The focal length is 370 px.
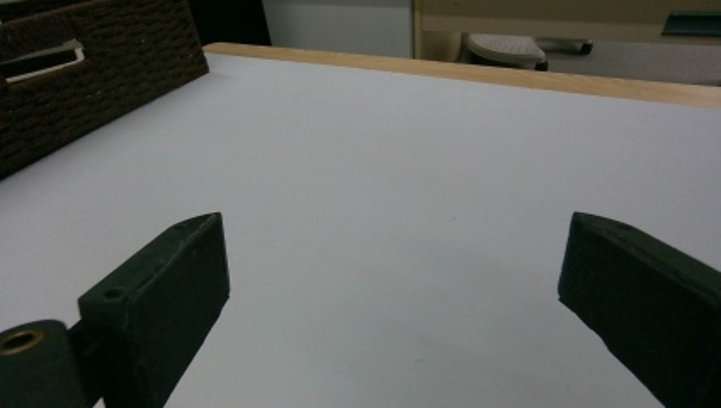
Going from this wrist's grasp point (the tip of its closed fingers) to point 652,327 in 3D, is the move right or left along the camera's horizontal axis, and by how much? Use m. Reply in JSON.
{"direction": "right", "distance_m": 0.048}

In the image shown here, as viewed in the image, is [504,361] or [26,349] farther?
[504,361]

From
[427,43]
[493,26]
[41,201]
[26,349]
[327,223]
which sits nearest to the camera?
[26,349]

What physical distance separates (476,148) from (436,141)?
3.6 cm

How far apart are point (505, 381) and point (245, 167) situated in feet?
0.870

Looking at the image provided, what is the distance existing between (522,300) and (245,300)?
0.535ft

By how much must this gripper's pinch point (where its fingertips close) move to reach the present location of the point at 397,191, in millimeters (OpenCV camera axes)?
(21, -19, 177)

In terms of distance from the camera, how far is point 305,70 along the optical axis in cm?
49.8

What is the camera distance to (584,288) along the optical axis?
0.088m

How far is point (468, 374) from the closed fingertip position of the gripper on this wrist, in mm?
110

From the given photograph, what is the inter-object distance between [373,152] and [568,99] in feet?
0.670

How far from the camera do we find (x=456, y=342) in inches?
7.58

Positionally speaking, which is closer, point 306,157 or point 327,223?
point 327,223

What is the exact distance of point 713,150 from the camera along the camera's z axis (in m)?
0.284

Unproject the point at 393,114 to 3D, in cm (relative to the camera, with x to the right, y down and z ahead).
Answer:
(3.6, -9.3, 38.0)

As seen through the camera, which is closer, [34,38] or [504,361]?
[504,361]

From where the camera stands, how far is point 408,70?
493mm

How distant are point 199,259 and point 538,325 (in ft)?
0.593

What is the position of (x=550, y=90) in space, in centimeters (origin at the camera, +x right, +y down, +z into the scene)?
(19.7, -11.7, 37.8)

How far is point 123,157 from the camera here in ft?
1.231

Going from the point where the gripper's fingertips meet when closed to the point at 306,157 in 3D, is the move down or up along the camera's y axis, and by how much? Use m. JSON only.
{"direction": "up", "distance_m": 0.052}

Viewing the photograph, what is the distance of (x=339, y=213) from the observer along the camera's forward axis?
0.910 ft

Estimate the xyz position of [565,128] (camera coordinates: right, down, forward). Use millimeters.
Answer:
(184, -68, 327)

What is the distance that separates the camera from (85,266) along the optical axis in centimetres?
26.4

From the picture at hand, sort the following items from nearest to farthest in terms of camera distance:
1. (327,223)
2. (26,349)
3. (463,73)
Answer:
(26,349) → (327,223) → (463,73)

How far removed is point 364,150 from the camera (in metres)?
0.336

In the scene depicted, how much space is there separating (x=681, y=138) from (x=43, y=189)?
1.847 feet
